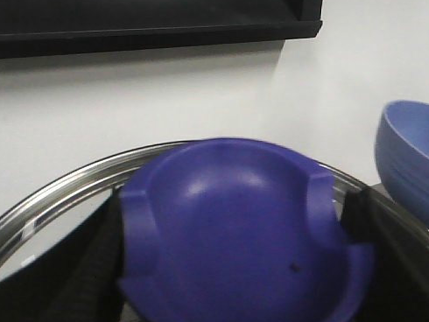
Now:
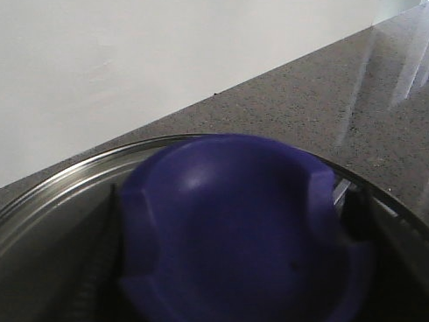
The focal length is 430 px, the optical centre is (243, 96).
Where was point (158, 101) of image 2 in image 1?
hidden
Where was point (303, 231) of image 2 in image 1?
moved
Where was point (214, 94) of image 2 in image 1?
hidden
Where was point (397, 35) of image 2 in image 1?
out of view
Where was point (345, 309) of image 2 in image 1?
on the gripper
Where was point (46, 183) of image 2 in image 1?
moved
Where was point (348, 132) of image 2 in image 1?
hidden
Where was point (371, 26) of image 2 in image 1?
hidden
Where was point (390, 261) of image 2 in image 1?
on the gripper
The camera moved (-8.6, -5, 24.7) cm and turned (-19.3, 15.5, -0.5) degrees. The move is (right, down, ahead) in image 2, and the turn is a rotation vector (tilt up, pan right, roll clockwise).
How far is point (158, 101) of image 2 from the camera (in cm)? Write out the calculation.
In image 1: hidden, so can't triangulate
Estimated depth ≈ 42.6 cm
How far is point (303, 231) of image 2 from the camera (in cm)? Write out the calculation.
In image 1: it moved, so can't triangulate
Estimated depth ≈ 10.8 cm
